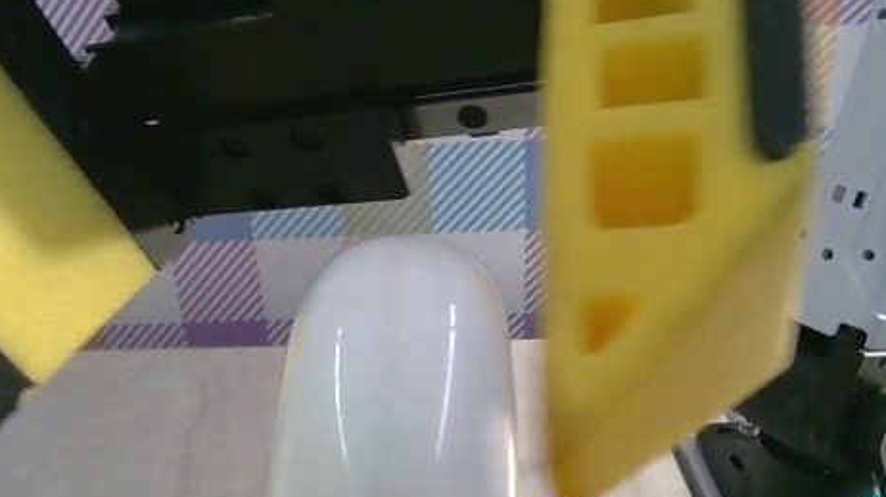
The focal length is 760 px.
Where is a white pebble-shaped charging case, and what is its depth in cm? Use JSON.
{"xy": [397, 476], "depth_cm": 5.4}
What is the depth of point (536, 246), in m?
0.725
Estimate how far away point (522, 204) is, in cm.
71.0
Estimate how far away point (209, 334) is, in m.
0.786
